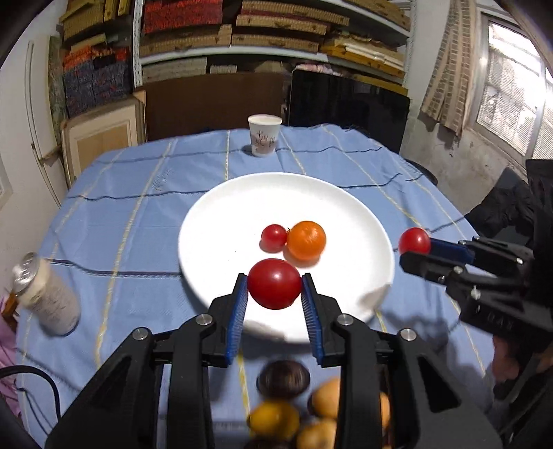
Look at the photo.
The white plate at (214, 220) vs point (190, 166), which is nearer the lens?
The white plate at (214, 220)

Give me the range from the camera to the counter at (138, 207).
30 centimetres

Point (272, 53) and point (290, 290): which of them is farther from the lens?
Point (272, 53)

Point (324, 64): less than 200 centimetres from camera? Answer yes or no.
Yes

What's the z-distance of point (354, 94) from the camera?
110 centimetres

